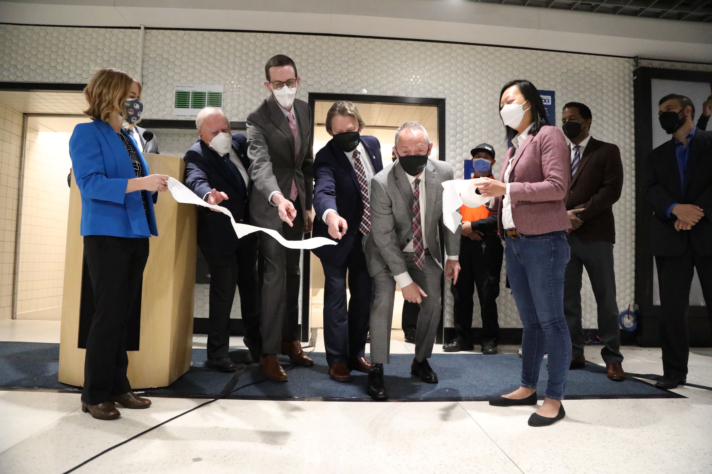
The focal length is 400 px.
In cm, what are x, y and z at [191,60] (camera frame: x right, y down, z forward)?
(-158, -170, 383)

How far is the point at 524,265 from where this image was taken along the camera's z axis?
6.06 ft

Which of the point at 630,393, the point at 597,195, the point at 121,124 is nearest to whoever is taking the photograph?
the point at 121,124

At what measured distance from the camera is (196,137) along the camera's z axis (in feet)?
13.1

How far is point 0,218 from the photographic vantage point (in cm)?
429

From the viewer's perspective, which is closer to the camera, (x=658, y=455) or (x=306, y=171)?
(x=658, y=455)

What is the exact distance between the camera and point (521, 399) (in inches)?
77.2

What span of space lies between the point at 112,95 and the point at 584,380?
3.01m

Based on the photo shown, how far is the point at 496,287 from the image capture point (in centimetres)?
347

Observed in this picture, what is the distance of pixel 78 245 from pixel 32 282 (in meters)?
3.58

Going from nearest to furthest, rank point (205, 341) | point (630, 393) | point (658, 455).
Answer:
point (658, 455), point (630, 393), point (205, 341)

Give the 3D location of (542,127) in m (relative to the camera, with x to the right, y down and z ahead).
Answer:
(0.84, -0.50, 1.81)

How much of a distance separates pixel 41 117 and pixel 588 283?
632cm

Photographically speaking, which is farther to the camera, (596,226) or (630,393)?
(596,226)

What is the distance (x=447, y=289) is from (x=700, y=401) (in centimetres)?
199

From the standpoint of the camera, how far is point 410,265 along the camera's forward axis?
231cm

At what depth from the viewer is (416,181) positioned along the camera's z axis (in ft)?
7.41

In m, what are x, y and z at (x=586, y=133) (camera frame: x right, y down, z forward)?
(1.68, -0.76, 2.89)

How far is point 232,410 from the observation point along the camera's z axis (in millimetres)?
1844

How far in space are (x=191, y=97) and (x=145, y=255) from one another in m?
2.46

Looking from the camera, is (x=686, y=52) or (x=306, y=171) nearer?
(x=306, y=171)

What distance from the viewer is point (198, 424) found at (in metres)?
1.67

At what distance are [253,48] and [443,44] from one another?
187 centimetres
